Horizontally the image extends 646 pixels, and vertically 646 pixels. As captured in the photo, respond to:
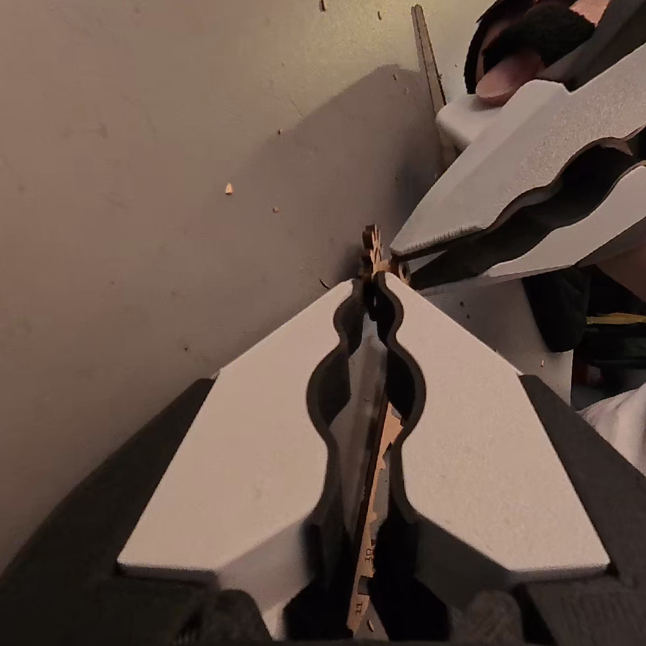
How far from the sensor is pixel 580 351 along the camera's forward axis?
1647 millimetres

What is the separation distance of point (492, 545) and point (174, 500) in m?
0.045

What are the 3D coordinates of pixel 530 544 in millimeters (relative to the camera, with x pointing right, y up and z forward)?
(28, -29, 64)

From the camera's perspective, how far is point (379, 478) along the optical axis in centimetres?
16.0

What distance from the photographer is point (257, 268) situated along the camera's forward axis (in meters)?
0.131

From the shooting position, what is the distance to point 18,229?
0.296 feet

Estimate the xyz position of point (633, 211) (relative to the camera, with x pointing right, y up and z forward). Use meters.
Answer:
(0.113, 0.040, 0.172)

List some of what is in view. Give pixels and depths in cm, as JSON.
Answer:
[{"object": "thin wooden gear", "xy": [370, 251], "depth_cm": 14.7}]

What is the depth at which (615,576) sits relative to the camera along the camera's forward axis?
0.059m

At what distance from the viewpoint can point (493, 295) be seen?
257 mm

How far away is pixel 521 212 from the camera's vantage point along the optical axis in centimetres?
16.5

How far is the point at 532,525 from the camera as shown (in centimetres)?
6.6
